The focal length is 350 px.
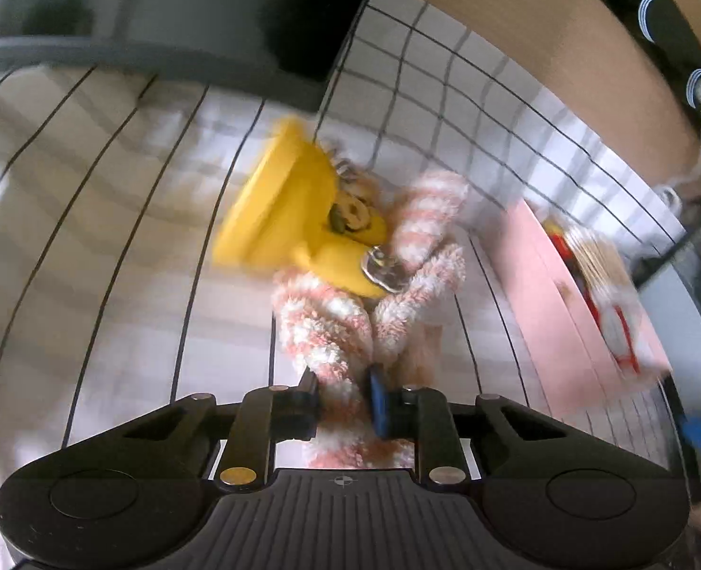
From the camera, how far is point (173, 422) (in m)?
0.07

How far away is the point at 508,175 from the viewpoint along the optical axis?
341 mm

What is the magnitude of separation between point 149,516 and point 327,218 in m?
0.16

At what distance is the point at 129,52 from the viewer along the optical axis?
0.457ft

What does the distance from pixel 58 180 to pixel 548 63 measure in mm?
435

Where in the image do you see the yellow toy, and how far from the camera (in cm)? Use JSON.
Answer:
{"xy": [289, 216], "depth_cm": 16.1}

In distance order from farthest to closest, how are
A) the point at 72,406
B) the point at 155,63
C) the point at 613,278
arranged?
the point at 613,278 > the point at 155,63 > the point at 72,406

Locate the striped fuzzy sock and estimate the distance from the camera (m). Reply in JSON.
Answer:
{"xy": [336, 325], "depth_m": 0.165}

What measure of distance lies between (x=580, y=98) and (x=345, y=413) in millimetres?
408

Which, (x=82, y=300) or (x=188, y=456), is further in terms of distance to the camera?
(x=82, y=300)

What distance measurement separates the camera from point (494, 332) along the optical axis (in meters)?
0.28

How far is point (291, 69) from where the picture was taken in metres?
0.16

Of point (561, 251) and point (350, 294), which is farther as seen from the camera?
point (561, 251)

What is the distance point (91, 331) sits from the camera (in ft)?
0.48

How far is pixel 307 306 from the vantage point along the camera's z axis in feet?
0.58

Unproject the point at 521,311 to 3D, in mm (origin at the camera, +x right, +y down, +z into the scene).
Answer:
(158, 24, 300)

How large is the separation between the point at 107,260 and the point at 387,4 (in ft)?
0.99

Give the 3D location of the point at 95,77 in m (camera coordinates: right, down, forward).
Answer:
(-0.173, -0.142, 0.162)

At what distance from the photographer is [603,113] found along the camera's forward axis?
12.00 inches
